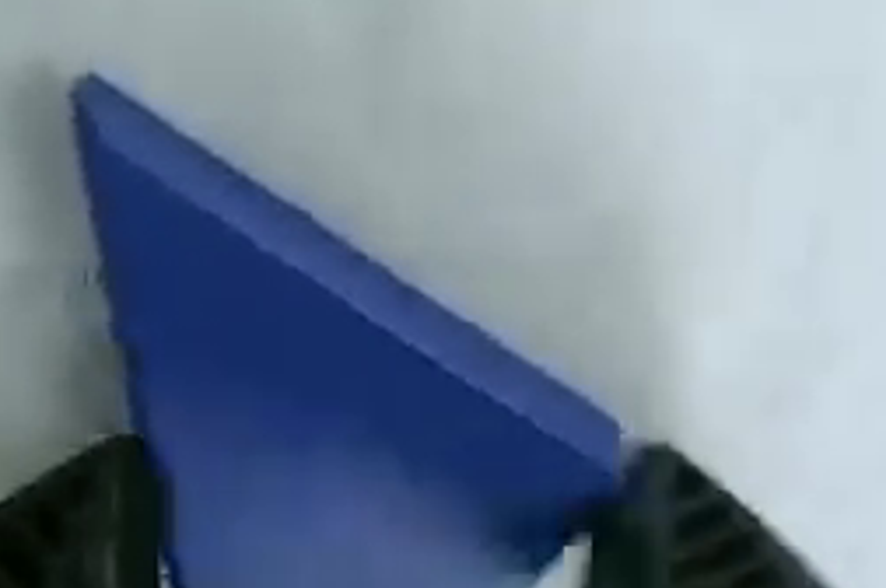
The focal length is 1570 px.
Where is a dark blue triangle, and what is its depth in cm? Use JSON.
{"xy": [323, 442], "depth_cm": 11.4}
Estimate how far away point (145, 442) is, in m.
0.12
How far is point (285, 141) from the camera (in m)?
0.11
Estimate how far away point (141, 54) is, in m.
0.11
